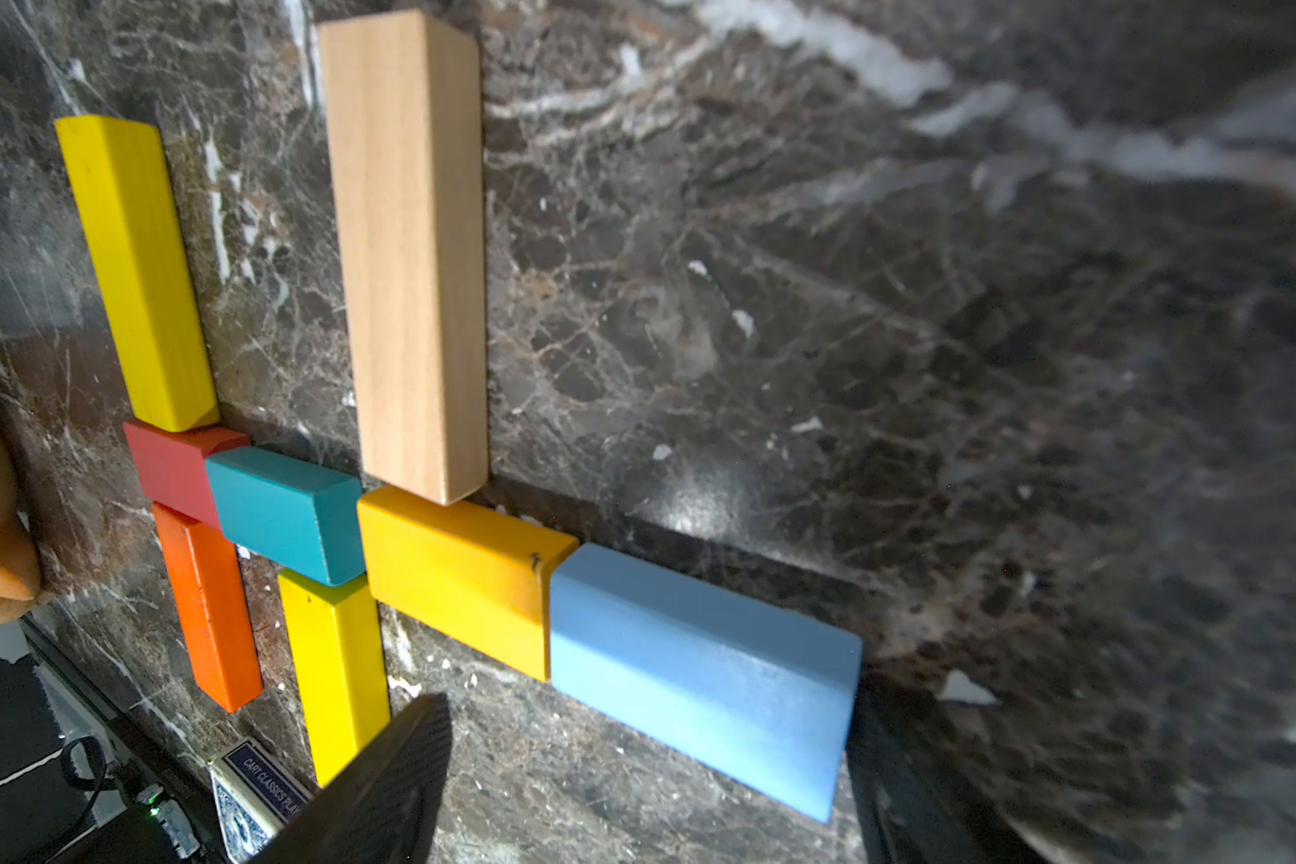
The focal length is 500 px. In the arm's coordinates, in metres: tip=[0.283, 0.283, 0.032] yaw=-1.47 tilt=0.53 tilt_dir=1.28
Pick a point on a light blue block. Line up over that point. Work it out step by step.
Light blue block: at (727, 675)
Where the gripper would land: (660, 695)
Error right in the image: about 0.013 m
Error up in the image: about 0.010 m
Image right, in the arm's axes = (cos(yaw), sin(yaw)) = (cos(-1.47), sin(-1.47)) = (0.101, -0.995)
Image up, in the arm's axes = (-sin(yaw), cos(yaw)) = (0.995, 0.101)
Move = error right * image right + error up * image up = 0.013 * (0.101, -0.995) + 0.010 * (0.995, 0.101) = (0.011, -0.012) m
Goal = tip + move = (0.283, 0.283) + (0.011, -0.012) = (0.294, 0.271) m
Length of the move = sqrt(0.011^2 + (-0.012)^2) = 0.016 m
Lined up to begin with (within 0.02 m)? 0.016 < 0.02, so yes
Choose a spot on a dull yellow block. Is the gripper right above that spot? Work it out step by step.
Dull yellow block: at (334, 635)
Where the gripper would land: (660, 695)
Error right in the image: about -0.112 m
Error up in the image: about -0.025 m (measured in the arm's xy plane; from this camera angle, the point appears above the landing spot)
Image right, in the arm's axes = (cos(yaw), sin(yaw)) = (cos(-1.47), sin(-1.47)) = (0.101, -0.995)
Image up, in the arm's axes = (-sin(yaw), cos(yaw)) = (0.995, 0.101)
Move = error right * image right + error up * image up = -0.112 * (0.101, -0.995) + (-0.025) * (0.995, 0.101) = (-0.036, 0.109) m
Goal = tip + move = (0.283, 0.283) + (-0.036, 0.109) = (0.247, 0.392) m
Length of the move = sqrt((-0.036)^2 + 0.109^2) = 0.115 m
Lined up (within 0.02 m)? 0.115 >= 0.02, so no
